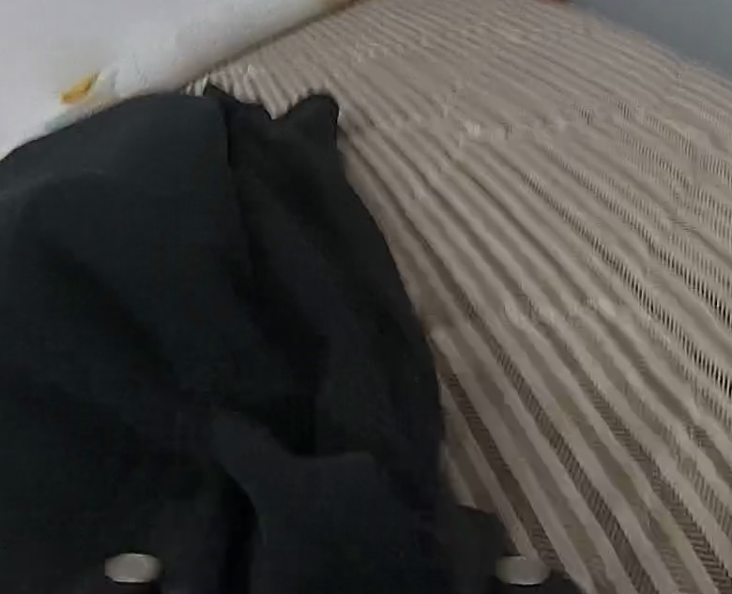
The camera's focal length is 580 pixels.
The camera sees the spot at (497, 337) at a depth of 17 centimetres.
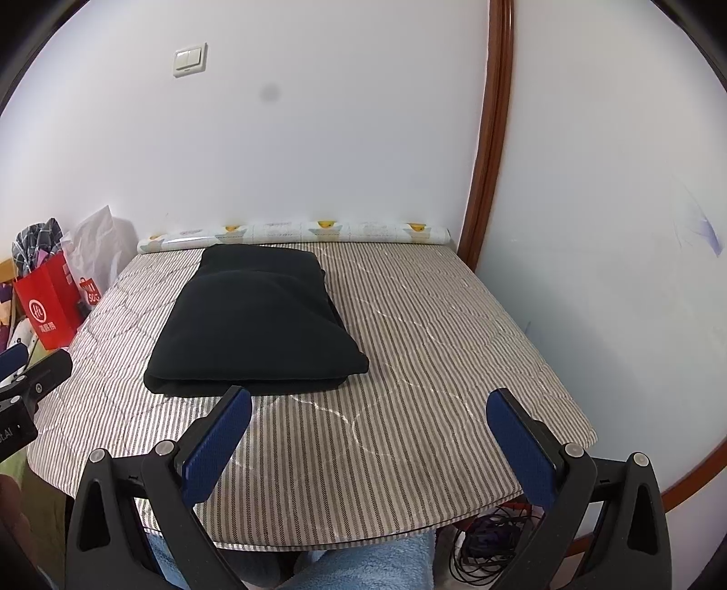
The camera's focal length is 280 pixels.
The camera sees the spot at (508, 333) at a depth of 49 centimetres.
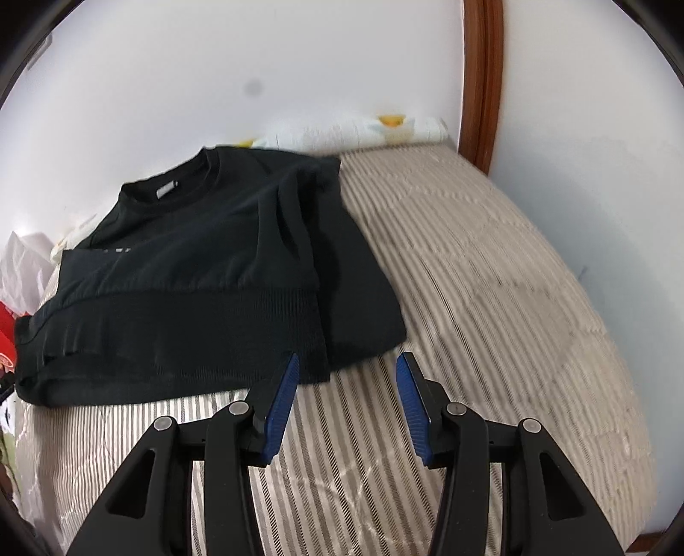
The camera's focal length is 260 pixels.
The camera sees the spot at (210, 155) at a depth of 32 centimetres.
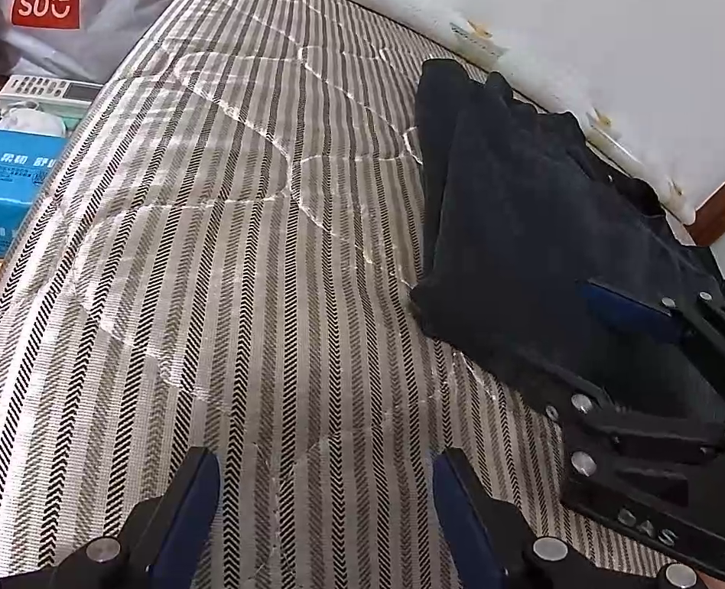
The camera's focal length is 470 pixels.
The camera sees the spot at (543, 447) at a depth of 19 centimetres.
